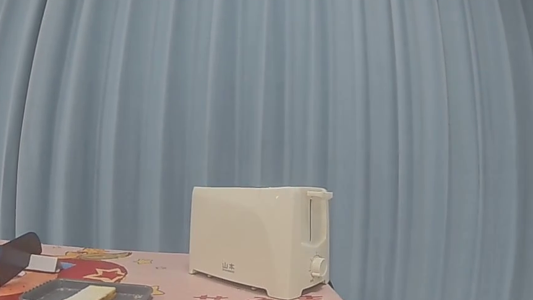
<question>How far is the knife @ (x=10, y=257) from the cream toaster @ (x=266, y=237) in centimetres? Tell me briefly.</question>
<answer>Around 40 cm, point to point.</answer>
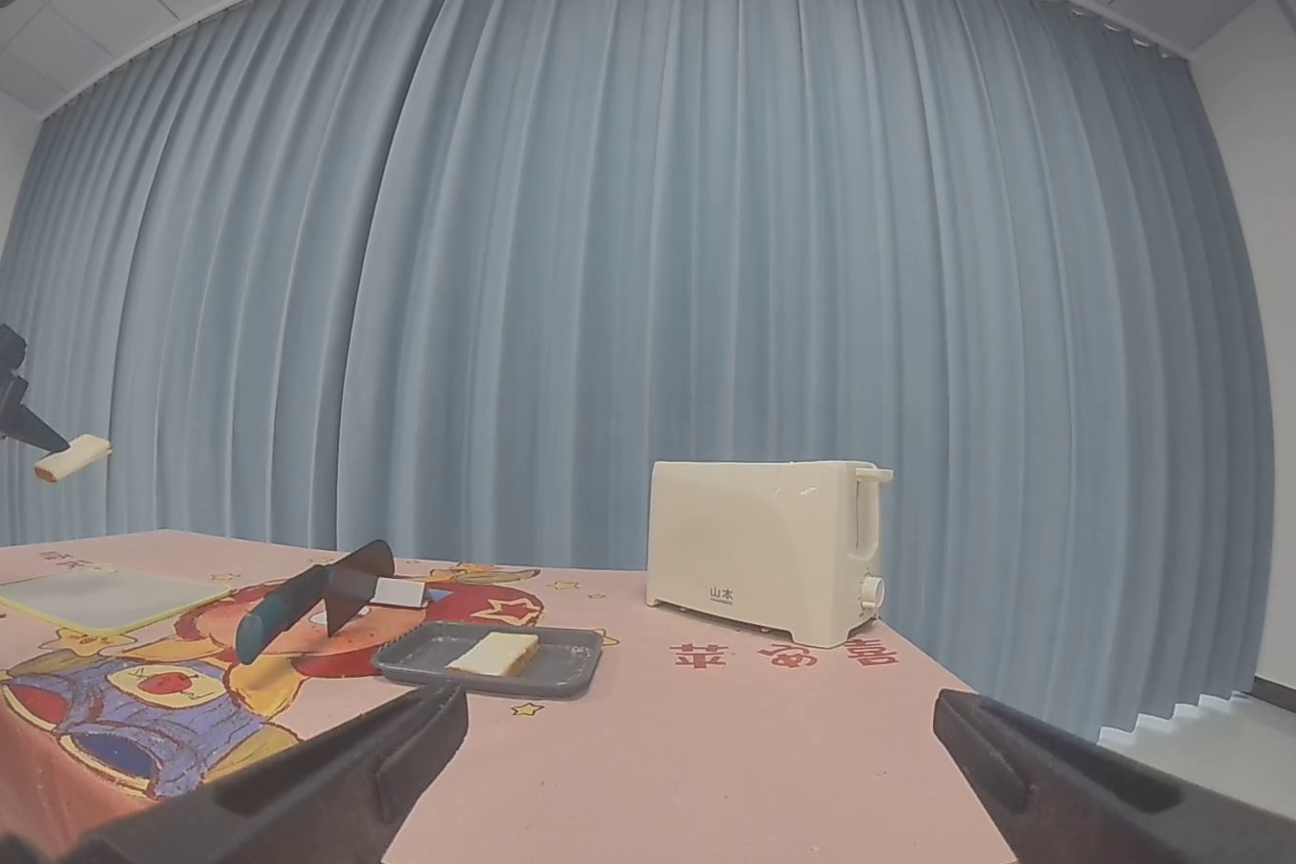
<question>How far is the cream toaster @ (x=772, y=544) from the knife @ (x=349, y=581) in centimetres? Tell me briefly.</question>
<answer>Around 39 cm, point to point.</answer>
